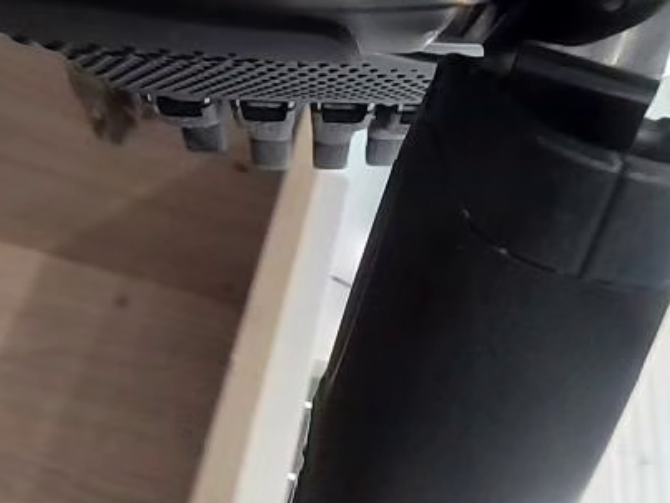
### How far does the spot at <507, 151> lie from the point of view of this shot?
Maybe 46 mm.

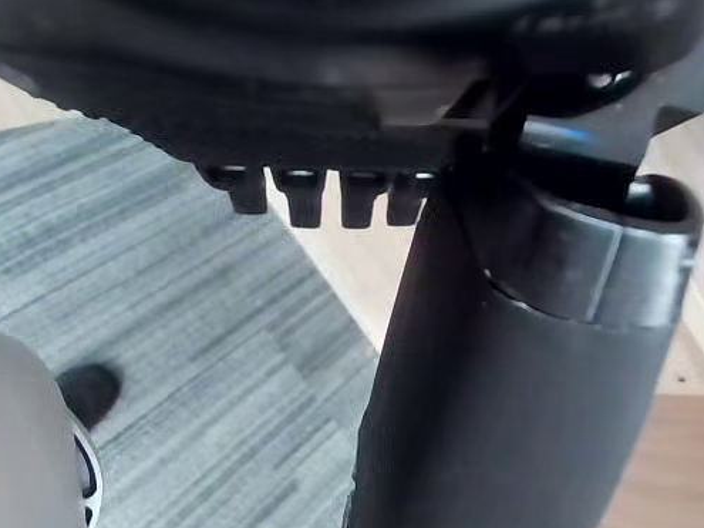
### How far does the spot at <175, 343> lie from the point of view of this shot?
Maybe 568 mm.

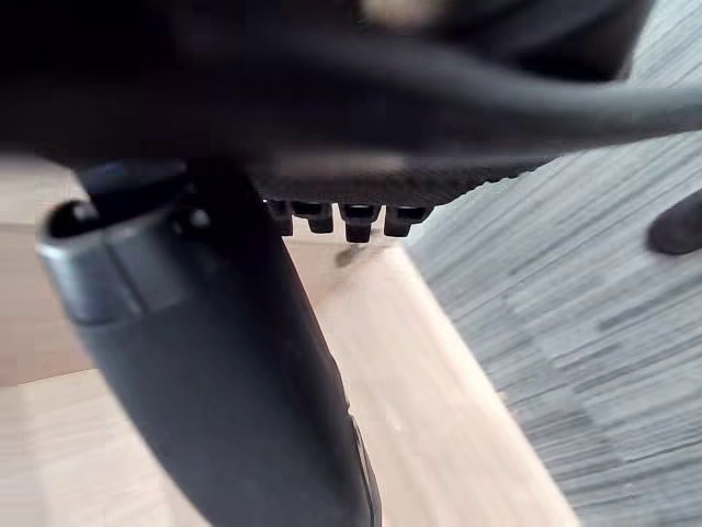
### How far does the spot at <541, 234> lie from the point of view of this shot?
Maybe 600 mm.

